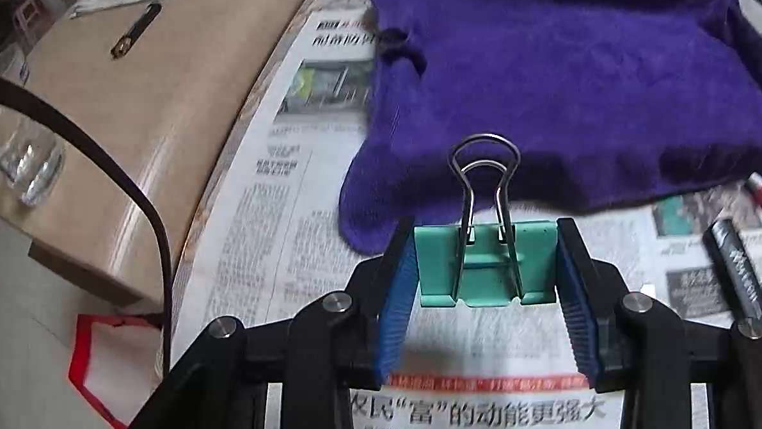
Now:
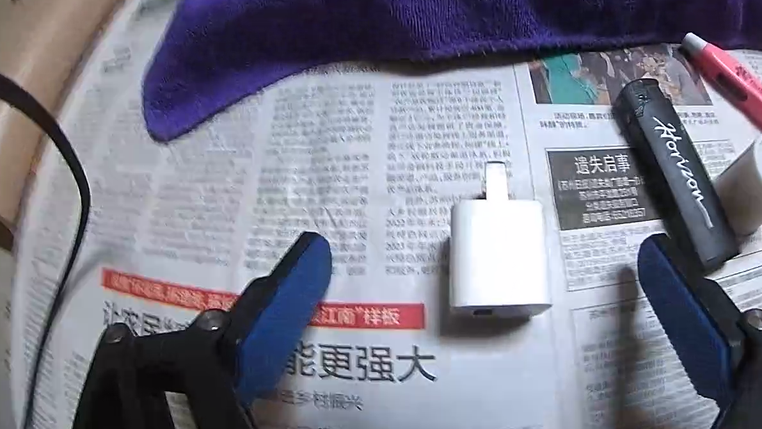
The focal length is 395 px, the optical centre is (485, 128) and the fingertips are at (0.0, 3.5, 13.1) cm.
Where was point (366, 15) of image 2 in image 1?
[552, 176]
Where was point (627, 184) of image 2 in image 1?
[711, 289]
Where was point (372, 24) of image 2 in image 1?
[554, 181]
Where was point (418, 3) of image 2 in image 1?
[590, 170]
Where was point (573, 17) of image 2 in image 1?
[683, 173]
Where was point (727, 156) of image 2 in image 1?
out of view
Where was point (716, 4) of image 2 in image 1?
out of view
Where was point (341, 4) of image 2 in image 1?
[536, 166]
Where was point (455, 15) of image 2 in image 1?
[612, 178]
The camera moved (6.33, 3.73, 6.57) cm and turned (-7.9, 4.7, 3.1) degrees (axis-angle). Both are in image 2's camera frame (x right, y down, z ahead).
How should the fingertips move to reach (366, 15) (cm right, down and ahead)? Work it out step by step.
Match in image 1: (552, 176)
Lens distortion: small
Without the rotation = (552, 176) rotated by (7.9, -4.7, -3.1) degrees = (520, 118)
Shift in x = 520 - 366 = 154 px
Pixels from centre = 520 - 485 = 35 px
Depth = (focal length * move right - pixels from centre * move ahead) / shift = (395 * 6.33 - 35 * 6.57) / 154 = (2500.35 - 229.95) / 154 = 2270.4 / 154 = 14.7 cm
Right of the camera ~ -4.7 cm
Down from the camera ~ -4.5 cm
From the fingertips = (right, down, depth) - fingertips = (-4.7, -4.5, 14.7) - (0.0, 3.5, 13.1) = (-4.7, -8.0, 1.6) cm
Between the fingers? no
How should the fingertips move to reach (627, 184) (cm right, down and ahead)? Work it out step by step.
Match in image 1: (711, 289)
Lens distortion: too large to triangulate
Depth ~ 13.6 cm
Right of the camera ~ 5.2 cm
Down from the camera ~ 2.0 cm
From the fingertips = (right, down, depth) - fingertips = (5.2, 2.0, 13.6) - (0.0, 3.5, 13.1) = (5.2, -1.5, 0.5) cm
Between the fingers? no
